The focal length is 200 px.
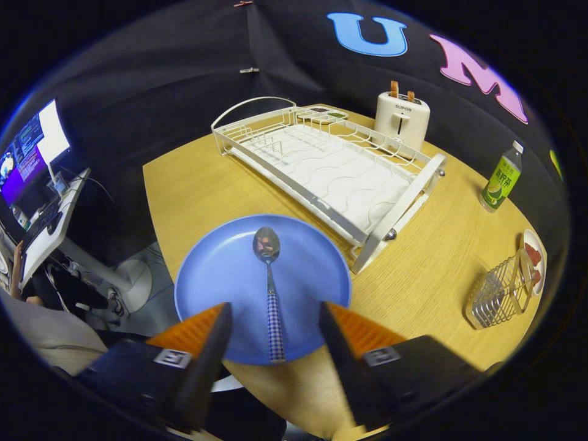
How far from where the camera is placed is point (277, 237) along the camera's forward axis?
0.244 m

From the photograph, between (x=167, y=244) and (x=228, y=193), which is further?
(x=228, y=193)

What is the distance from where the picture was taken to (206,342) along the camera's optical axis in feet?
0.255

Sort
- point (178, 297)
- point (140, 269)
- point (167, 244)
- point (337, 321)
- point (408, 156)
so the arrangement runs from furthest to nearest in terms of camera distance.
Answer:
point (140, 269) → point (408, 156) → point (167, 244) → point (178, 297) → point (337, 321)

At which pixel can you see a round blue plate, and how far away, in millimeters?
(225, 275), 214 millimeters

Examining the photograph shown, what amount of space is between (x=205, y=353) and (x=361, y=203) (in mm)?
292

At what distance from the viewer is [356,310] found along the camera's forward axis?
0.660ft

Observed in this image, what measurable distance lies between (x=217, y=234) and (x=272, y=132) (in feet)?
1.291

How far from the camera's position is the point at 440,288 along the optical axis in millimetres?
206

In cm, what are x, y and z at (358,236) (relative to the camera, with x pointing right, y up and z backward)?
(6.1, -1.7, -18.4)

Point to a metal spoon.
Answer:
(270, 288)

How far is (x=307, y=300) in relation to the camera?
195 mm

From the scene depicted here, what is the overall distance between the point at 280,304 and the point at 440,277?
22.4cm

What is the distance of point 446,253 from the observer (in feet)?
0.795

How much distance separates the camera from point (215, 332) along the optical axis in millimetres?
90

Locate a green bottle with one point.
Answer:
(500,177)

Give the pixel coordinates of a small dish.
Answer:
(535, 257)

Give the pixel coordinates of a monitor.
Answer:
(31, 156)

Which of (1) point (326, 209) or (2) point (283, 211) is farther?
(2) point (283, 211)

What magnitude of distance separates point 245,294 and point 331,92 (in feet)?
3.071

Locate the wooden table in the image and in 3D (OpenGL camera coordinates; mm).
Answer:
[432,263], at (202, -68, -233)

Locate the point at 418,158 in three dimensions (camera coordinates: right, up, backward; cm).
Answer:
(22.9, 13.1, -29.9)

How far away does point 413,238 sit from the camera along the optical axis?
0.869 feet
